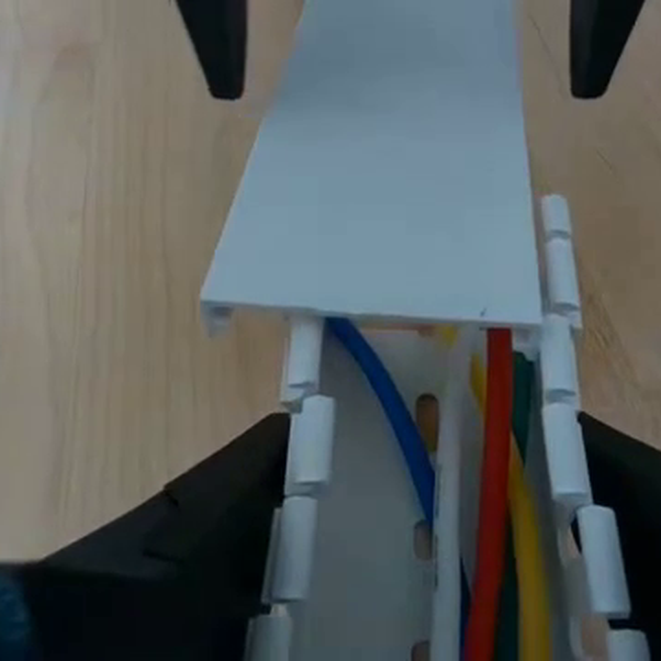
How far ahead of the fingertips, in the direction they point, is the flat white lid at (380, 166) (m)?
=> 0.014
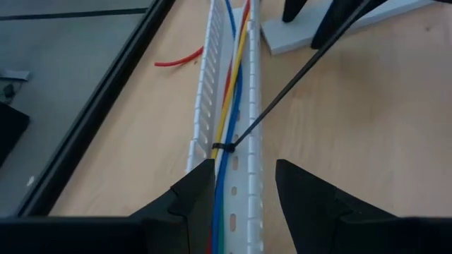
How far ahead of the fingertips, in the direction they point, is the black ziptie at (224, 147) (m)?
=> 0.099
